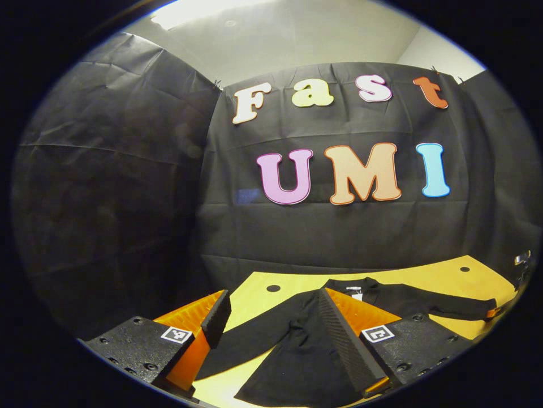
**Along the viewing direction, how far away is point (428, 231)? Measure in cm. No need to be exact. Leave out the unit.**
58

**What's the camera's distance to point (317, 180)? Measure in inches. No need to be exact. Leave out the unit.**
33

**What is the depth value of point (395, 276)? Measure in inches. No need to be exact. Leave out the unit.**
22

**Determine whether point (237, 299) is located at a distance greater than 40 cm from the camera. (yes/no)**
Yes

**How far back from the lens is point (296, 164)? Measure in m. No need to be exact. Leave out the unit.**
0.88

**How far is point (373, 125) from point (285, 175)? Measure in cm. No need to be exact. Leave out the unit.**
54

